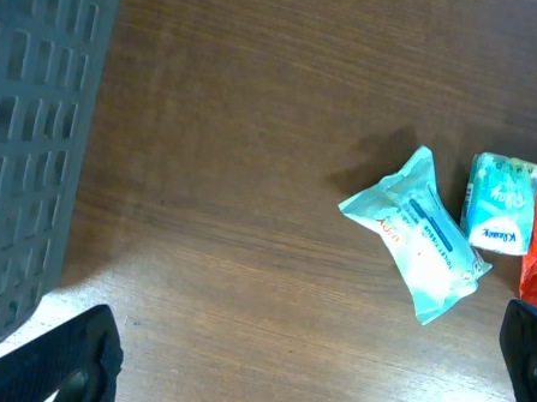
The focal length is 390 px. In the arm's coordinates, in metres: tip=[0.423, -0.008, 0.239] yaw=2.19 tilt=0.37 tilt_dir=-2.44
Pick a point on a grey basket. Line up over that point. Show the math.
Grey basket: pixel (21, 22)
Going straight down, the gripper lands at: (321, 200)
Gap right in the image: about -0.169 m
Gap up in the image: about 0.114 m
Image right, in the arm's axes = (cos(yaw), sin(yaw)) = (cos(2.19), sin(2.19)) = (-0.580, 0.814)
Image up, in the arm's axes = (-sin(yaw), cos(yaw)) = (-0.814, -0.580)
Move = gap right * image right + gap up * image up = -0.169 * (-0.580, 0.814) + 0.114 * (-0.814, -0.580) = (0.005, -0.204) m
New position = tip + move = (0.423, -0.008) + (0.005, -0.204) = (0.428, -0.212) m
Distance to move = sqrt(0.005^2 + (-0.204)^2) = 0.204 m
Already lined up (within 0.02 m)? 0.204 >= 0.02, so no
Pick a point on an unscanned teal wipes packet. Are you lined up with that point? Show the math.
Unscanned teal wipes packet: pixel (398, 208)
Going straight down, the gripper lands at: (321, 200)
Gap right in the image: about 0.060 m
Gap up in the image: about -0.001 m
Image right, in the arm's axes = (cos(yaw), sin(yaw)) = (cos(2.19), sin(2.19)) = (-0.580, 0.814)
Image up, in the arm's axes = (-sin(yaw), cos(yaw)) = (-0.814, -0.580)
Move = gap right * image right + gap up * image up = 0.060 * (-0.580, 0.814) + (-0.001) * (-0.814, -0.580) = (-0.034, 0.049) m
New position = tip + move = (0.423, -0.008) + (-0.034, 0.049) = (0.389, 0.041) m
Distance to move = sqrt((-0.034)^2 + 0.049^2) = 0.060 m
Lined up (within 0.02 m)? 0.060 >= 0.02, so no
